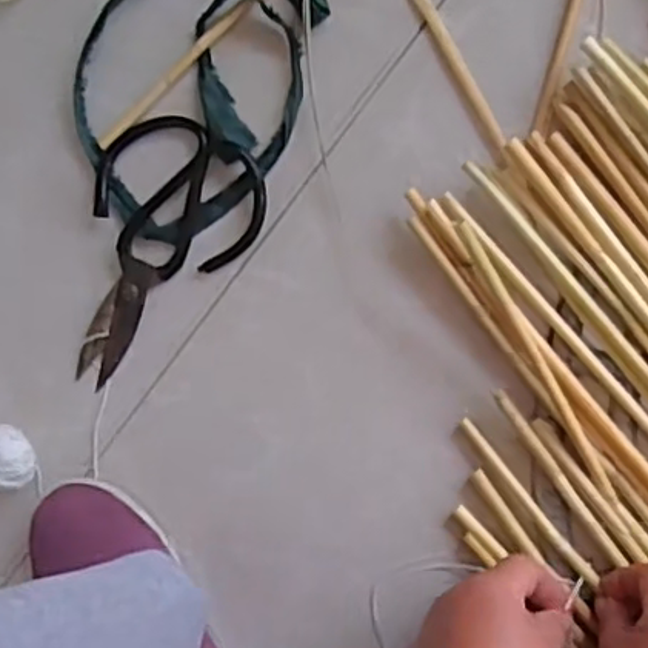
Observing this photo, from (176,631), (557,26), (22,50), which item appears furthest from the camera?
(22,50)

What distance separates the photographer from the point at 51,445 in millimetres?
572

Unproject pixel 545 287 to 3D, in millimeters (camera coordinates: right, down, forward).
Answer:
(128, -21, 514)

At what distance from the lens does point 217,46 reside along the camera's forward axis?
0.550m

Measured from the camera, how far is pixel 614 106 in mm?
494

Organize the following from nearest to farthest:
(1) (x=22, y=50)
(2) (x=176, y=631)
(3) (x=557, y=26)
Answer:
1. (2) (x=176, y=631)
2. (3) (x=557, y=26)
3. (1) (x=22, y=50)

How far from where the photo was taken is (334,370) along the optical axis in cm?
54.3

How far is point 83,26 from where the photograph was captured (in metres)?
0.559

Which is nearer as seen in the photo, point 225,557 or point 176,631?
point 176,631

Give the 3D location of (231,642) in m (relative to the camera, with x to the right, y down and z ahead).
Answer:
(-0.057, 0.197, 0.555)

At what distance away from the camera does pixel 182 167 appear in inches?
21.79

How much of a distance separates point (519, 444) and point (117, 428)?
0.248m

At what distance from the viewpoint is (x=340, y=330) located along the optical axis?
541 mm

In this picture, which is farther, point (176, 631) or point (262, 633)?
point (262, 633)

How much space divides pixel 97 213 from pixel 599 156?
30.2cm

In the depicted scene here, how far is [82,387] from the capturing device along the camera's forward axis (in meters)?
0.570

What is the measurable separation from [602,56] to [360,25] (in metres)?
0.141

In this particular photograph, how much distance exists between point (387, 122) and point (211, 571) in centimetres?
29.5

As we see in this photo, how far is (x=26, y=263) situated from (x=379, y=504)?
0.270 metres

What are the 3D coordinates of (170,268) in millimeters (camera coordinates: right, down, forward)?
(-95, -34, 556)

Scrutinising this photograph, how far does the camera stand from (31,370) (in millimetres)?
577

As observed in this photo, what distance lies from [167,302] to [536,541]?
0.264 m

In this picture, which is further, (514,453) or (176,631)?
(514,453)
